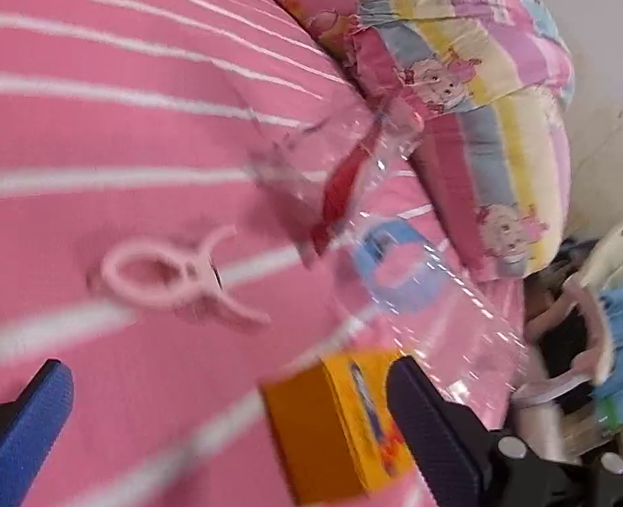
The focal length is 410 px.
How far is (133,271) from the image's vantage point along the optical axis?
0.169 m

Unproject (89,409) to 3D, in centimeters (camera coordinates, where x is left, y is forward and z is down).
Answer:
(7.7, 12.4, 5.7)

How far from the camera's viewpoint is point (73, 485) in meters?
0.104

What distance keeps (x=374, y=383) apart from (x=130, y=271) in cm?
13.2

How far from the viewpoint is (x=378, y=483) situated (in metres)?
0.166

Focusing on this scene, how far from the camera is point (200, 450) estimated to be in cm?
15.2

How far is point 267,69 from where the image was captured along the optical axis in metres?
0.442

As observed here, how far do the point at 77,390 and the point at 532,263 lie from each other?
69.9cm

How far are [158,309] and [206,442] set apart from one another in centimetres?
6.3

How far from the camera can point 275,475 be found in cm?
17.5

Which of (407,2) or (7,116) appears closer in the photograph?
(7,116)

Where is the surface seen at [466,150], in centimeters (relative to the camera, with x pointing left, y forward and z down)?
(-26.7, 64.7, -16.8)

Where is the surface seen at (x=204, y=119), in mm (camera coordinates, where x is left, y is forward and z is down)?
(75, 283, -99)

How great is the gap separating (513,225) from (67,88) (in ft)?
2.131

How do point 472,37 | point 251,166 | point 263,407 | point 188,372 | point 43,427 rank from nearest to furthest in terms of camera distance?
point 43,427
point 188,372
point 263,407
point 251,166
point 472,37

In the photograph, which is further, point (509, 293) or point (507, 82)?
point (509, 293)

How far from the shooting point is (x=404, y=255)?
0.305 m

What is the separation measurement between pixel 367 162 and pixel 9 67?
21.2 cm

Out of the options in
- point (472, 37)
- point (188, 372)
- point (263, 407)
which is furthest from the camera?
point (472, 37)

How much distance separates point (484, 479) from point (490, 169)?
0.646m

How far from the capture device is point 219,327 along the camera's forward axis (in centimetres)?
19.5

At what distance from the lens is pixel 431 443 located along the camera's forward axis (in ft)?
0.297

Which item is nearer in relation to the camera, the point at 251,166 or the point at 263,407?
the point at 263,407
